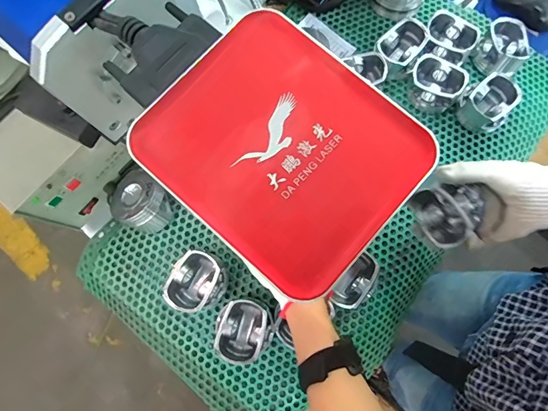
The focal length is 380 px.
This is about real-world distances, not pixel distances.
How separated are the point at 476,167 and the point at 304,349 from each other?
25.3cm

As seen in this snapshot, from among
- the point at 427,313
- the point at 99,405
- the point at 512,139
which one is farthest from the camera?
the point at 99,405

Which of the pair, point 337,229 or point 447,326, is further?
point 447,326

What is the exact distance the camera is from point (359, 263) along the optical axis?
0.508 m

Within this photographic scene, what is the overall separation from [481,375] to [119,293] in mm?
452

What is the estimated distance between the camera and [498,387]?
27.7 centimetres

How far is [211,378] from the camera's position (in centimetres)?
50.5

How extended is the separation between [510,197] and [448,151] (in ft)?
0.608

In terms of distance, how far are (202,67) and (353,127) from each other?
7.9 cm

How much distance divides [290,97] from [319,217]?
0.060 metres

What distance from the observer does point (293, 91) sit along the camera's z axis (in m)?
0.181

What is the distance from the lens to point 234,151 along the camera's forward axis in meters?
0.177

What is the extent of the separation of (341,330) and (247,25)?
0.419 meters

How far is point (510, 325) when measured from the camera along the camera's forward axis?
30.0cm

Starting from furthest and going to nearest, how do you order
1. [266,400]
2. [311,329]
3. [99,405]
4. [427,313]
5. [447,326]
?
[99,405] → [427,313] → [447,326] → [266,400] → [311,329]

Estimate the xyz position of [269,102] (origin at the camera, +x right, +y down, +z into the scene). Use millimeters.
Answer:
(-2, -49, 181)

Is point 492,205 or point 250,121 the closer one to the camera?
point 250,121

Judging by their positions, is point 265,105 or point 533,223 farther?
point 533,223

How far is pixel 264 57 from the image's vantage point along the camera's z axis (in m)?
0.185

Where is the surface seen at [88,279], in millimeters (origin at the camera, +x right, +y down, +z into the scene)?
(-267, 108, 563)

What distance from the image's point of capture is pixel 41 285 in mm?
1309

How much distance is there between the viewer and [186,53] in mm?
199

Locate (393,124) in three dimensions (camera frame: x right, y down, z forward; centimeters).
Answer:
(5.6, -3.8, 17.2)
